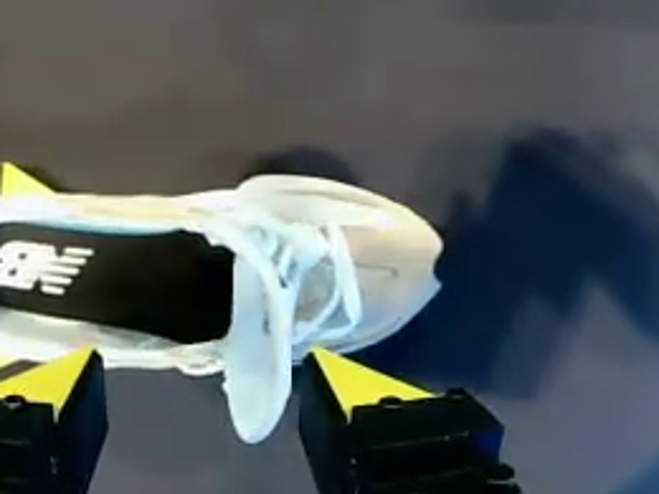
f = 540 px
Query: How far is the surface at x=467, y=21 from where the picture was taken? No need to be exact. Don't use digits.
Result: Thirteen inches.
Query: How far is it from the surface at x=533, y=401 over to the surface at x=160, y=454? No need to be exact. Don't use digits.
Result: Ten inches.
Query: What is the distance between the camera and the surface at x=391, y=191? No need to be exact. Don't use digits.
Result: Thirteen inches.
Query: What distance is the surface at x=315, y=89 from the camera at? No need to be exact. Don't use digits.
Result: Thirteen inches.
